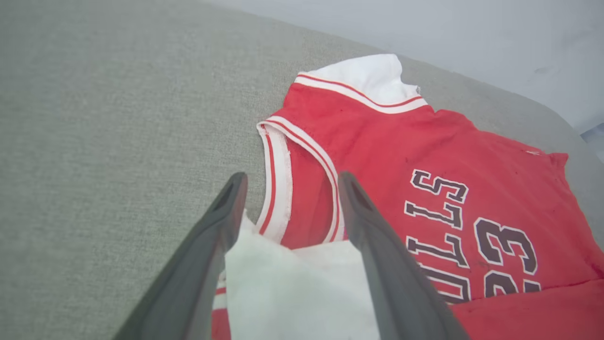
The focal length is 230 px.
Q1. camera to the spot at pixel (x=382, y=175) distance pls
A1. 22.4 cm

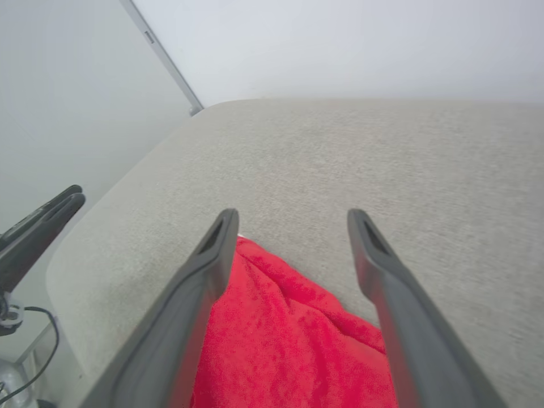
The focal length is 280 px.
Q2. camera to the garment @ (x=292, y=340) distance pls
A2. 19.2 cm

